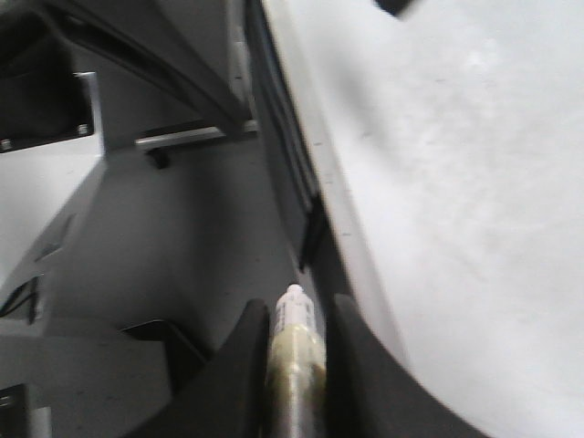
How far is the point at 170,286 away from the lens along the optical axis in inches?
48.16

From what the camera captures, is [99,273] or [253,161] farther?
[253,161]

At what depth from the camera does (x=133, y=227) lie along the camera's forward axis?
1.30 meters

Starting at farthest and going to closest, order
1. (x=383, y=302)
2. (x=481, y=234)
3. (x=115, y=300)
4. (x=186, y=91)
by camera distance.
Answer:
(x=115, y=300) > (x=383, y=302) > (x=481, y=234) > (x=186, y=91)

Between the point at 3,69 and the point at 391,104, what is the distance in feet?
1.01

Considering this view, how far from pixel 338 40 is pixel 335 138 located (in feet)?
0.25

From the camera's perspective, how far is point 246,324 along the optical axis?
99 millimetres

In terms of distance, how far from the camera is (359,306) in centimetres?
28.7

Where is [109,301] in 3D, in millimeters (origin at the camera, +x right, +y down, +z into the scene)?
(-496, 246, 1201)

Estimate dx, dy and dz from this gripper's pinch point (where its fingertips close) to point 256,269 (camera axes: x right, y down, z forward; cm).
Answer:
(-11.0, 13.8, 113.7)

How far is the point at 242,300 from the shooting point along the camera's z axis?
121.4cm

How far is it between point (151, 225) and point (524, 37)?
1.20 metres

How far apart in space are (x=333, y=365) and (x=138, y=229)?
1295mm

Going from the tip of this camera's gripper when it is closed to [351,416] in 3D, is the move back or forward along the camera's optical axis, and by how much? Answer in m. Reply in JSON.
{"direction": "back", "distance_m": 0.048}

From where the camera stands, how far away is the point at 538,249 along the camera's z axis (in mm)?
227

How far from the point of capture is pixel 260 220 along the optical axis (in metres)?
1.32

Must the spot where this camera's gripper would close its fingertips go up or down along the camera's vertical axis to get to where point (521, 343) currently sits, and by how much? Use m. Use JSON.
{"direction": "down", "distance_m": 0.036}

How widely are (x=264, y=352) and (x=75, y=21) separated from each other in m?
0.14

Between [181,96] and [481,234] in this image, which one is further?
[481,234]

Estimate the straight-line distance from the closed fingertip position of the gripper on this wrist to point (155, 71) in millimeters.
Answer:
117

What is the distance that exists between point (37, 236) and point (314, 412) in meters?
0.45

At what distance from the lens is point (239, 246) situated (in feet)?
4.21

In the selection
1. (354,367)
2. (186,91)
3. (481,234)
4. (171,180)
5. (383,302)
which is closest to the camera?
(354,367)

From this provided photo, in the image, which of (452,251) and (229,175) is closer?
(452,251)

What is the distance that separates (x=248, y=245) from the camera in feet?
4.22

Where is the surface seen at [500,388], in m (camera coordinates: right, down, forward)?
(0.105, 0.091, 0.230)

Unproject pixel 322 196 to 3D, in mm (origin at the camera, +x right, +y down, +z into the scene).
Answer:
(20, -9, 329)
